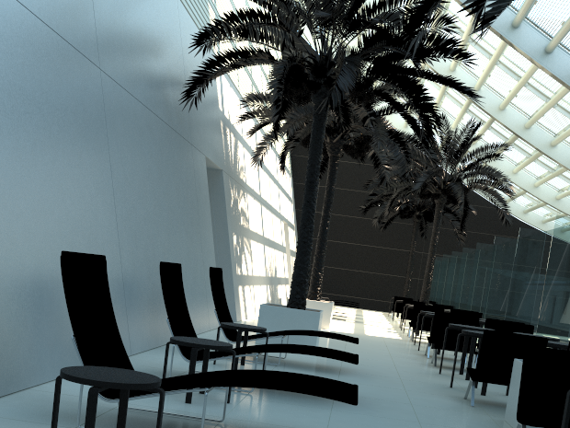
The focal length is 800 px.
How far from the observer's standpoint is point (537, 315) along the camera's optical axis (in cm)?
1496

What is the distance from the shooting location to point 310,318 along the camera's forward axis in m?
13.0

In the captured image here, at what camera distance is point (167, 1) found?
550 inches

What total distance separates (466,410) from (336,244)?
29824 mm

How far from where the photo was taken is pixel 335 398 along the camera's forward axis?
16.4 ft

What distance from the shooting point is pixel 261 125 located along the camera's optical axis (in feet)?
66.5

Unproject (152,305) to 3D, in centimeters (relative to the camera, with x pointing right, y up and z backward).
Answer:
(-175, -119, -1056)

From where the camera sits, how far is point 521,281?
15.4m

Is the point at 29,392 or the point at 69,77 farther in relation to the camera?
the point at 69,77

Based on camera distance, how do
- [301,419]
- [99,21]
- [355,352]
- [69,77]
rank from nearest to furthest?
[301,419], [69,77], [99,21], [355,352]

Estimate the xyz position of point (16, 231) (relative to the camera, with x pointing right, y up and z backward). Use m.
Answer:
(-2.18, -0.15, -6.63)

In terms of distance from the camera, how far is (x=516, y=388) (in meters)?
7.70

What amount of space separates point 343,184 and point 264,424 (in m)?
32.5

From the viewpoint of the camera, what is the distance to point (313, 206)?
1368 centimetres

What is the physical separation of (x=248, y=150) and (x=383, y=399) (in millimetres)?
15007

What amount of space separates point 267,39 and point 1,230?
7.67m

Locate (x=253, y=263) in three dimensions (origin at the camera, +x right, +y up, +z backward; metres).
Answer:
(-0.84, -1.31, -21.26)

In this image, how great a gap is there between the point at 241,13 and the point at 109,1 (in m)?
3.79

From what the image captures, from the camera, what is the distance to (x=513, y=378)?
791 centimetres

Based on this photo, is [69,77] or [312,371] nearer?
[69,77]

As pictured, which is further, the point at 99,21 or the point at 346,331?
the point at 346,331

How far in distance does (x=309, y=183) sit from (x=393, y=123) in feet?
81.6

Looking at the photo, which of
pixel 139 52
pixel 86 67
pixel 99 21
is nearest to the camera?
pixel 86 67
